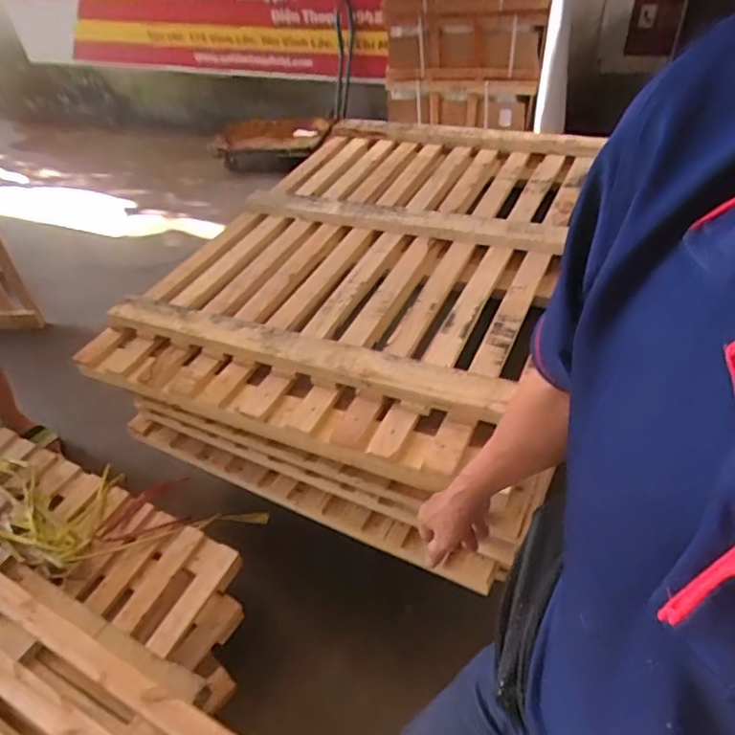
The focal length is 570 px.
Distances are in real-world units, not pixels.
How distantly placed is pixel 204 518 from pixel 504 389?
0.828 metres

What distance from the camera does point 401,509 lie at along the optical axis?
3.675 ft

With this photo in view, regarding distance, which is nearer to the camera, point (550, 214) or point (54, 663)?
point (54, 663)

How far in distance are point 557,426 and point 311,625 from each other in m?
1.089

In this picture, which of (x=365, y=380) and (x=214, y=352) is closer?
(x=365, y=380)

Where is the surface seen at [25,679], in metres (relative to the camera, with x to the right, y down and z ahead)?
(-0.616, 0.561, 1.024)

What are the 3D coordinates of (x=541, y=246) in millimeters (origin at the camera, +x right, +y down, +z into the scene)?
(412, -287, 1349)

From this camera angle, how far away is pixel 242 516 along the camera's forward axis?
1.423 meters

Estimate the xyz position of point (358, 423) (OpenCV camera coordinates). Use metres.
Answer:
(-0.016, 0.098, 0.992)

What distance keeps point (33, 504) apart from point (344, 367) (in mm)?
901

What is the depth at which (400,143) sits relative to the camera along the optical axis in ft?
6.400

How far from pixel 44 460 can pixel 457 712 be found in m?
1.325

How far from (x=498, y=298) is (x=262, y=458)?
0.632 meters

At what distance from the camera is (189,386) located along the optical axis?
110.5cm

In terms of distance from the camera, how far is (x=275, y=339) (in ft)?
3.675

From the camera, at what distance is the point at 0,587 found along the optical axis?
3.750 feet

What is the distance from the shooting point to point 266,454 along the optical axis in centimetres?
124.8

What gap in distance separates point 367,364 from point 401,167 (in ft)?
3.162

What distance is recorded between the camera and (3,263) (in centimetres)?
230.5

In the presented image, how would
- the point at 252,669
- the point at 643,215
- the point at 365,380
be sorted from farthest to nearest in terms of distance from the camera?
the point at 252,669, the point at 365,380, the point at 643,215

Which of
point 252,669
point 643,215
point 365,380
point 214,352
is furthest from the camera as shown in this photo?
point 252,669

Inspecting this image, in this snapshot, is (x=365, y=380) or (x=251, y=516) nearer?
(x=365, y=380)

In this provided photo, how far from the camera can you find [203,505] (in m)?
1.400
